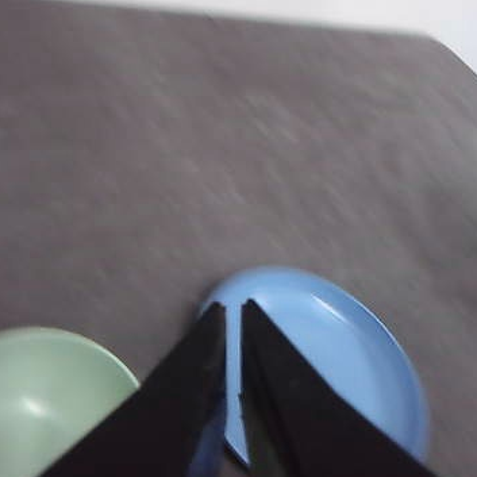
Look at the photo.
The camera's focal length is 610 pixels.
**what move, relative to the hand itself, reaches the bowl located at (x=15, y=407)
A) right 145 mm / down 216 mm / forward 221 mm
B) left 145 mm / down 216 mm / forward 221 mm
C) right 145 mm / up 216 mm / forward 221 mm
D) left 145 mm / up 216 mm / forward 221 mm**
B) left 145 mm / down 216 mm / forward 221 mm

